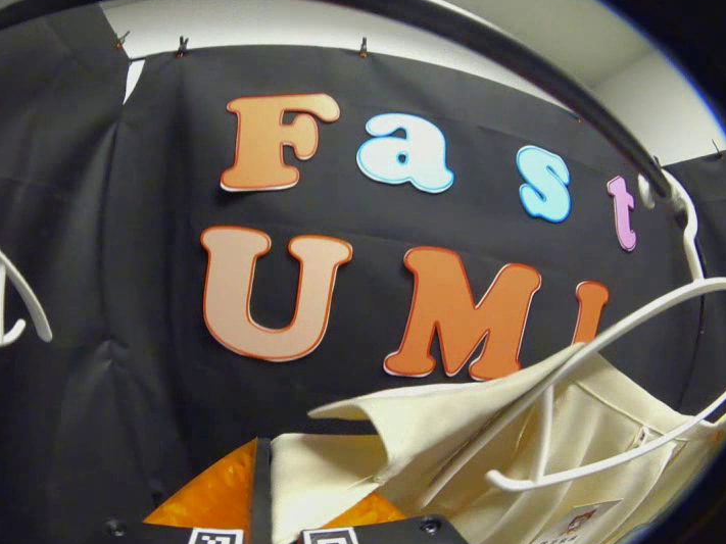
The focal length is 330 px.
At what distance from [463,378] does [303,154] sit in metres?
0.65

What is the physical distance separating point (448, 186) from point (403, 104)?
0.895 ft

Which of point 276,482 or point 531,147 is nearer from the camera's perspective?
point 276,482

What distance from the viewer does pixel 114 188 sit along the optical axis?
61.4 cm

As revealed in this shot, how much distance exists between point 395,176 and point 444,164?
0.12m

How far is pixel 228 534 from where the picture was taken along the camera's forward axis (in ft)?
0.18

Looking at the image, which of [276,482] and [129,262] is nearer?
[276,482]

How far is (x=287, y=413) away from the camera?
2.059 ft

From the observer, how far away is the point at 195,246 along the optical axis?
2.180ft

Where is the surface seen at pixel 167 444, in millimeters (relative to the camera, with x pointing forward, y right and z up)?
(603, -460, -500)

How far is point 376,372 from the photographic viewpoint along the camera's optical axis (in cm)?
64.5

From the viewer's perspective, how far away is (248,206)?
2.232ft

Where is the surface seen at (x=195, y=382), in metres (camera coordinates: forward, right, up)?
(0.630, -0.369, -0.288)

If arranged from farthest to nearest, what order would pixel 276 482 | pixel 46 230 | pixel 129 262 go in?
pixel 129 262
pixel 46 230
pixel 276 482

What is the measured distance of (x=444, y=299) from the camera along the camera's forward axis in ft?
2.21

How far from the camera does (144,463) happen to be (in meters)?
0.57

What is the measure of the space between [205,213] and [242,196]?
0.321 ft

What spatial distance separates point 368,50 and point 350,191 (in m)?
0.55

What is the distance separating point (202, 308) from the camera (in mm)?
649

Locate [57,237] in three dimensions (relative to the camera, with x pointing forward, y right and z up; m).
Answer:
(0.446, -0.608, 0.097)

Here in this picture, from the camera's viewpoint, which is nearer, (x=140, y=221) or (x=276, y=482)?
(x=276, y=482)

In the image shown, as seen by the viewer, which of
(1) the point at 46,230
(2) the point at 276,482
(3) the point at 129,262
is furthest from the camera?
(3) the point at 129,262

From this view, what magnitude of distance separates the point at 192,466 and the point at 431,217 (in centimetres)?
89.1
